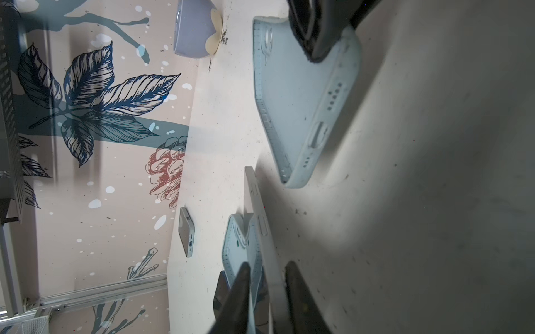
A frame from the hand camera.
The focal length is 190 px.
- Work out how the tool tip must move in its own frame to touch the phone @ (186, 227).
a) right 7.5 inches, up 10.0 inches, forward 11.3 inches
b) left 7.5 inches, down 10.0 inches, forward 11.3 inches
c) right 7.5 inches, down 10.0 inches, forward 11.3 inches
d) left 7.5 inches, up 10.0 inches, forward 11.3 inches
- b
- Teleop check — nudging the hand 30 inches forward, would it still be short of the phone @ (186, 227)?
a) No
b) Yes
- a
